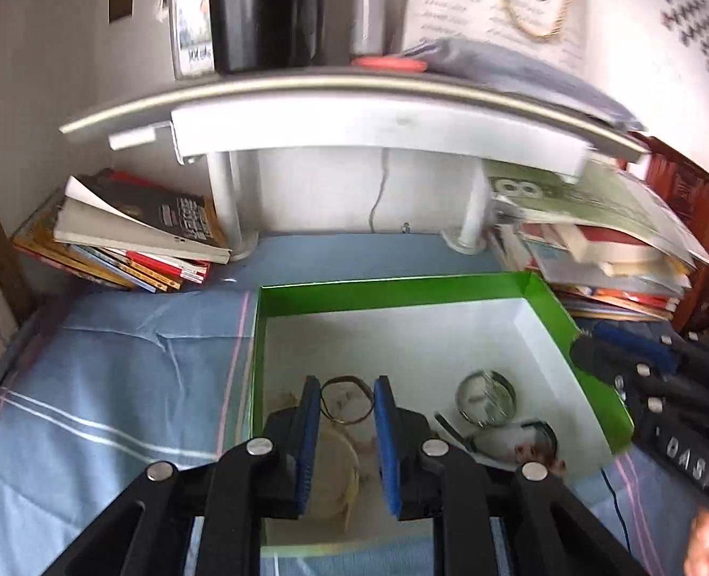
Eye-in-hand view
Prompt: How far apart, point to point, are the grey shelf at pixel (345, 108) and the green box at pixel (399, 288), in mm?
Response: 174 mm

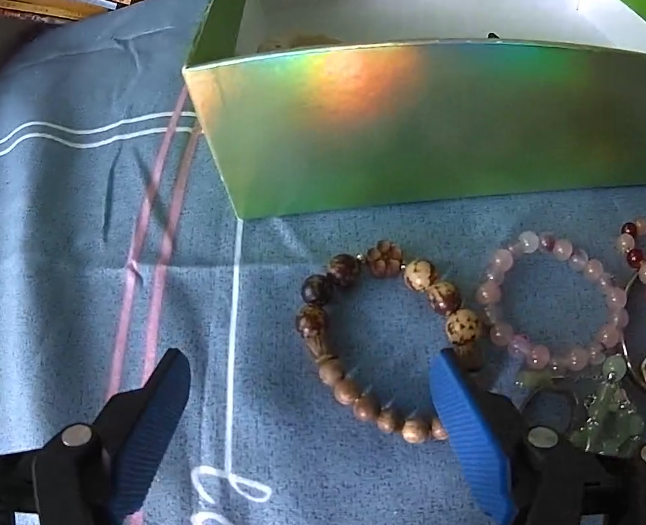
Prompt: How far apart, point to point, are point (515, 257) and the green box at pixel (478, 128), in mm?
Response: 51 mm

